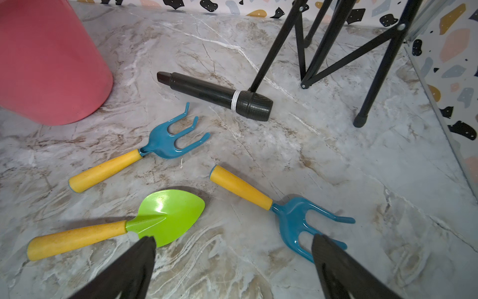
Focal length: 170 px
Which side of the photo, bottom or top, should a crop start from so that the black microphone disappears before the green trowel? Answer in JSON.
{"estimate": "top"}
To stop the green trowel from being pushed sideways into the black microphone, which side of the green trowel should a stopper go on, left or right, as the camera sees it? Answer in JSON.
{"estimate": "right"}
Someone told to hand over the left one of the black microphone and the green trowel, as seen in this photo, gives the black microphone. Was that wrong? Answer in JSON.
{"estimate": "yes"}
